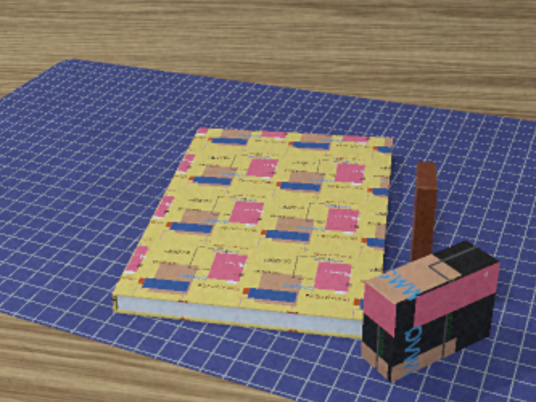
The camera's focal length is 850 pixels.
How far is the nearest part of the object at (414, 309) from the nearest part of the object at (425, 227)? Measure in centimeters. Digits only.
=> 3
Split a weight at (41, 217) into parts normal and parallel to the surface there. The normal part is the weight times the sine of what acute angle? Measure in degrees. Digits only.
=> 90
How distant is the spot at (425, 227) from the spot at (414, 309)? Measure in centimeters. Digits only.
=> 8
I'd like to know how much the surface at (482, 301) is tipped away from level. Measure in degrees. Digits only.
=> 90
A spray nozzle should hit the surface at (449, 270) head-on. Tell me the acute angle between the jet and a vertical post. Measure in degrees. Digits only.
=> 1
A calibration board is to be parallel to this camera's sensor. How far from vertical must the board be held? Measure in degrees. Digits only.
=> 31
